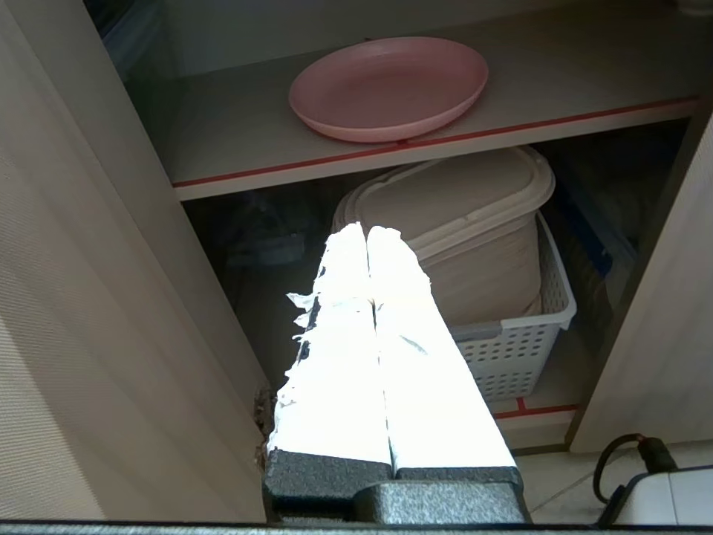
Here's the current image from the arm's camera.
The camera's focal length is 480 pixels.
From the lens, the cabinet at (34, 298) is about 25 centimeters away.
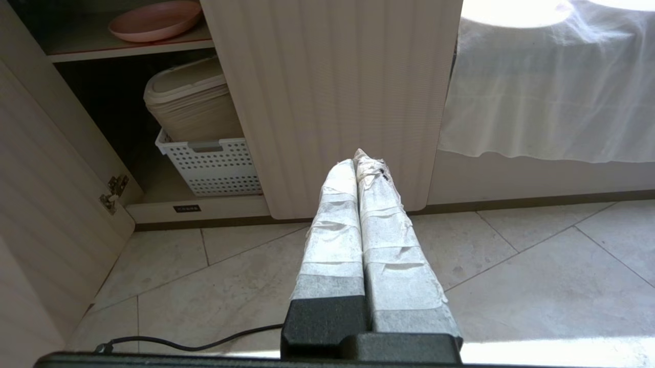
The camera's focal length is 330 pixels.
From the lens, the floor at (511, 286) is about 73 centimeters away.
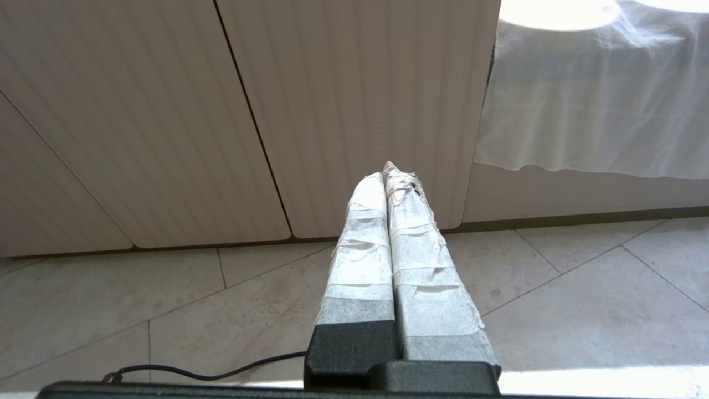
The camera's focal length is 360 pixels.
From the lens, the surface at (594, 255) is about 81 centimeters away.
